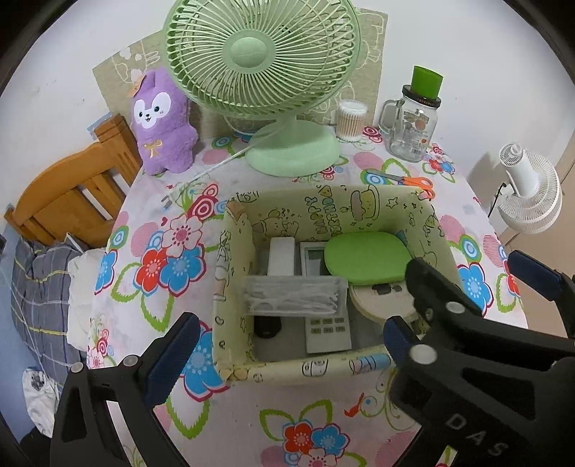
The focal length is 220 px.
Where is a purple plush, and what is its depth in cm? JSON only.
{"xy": [162, 122], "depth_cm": 28.8}
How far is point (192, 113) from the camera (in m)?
0.365
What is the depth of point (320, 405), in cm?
18.3
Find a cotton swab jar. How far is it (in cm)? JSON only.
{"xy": [350, 120], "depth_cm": 34.8}
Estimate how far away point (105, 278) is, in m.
0.265
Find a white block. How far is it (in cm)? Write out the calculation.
Location: (282, 255)
Edges: (269, 256), (295, 256)
Span in the image = 295 - 269 = 26 px
Real span ≈ 2.6 cm
Depth = focal length · real span / span in the image = 220 · 2.6 / 26 = 22.0 cm
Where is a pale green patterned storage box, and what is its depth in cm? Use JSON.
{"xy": [230, 252], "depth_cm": 17.3}
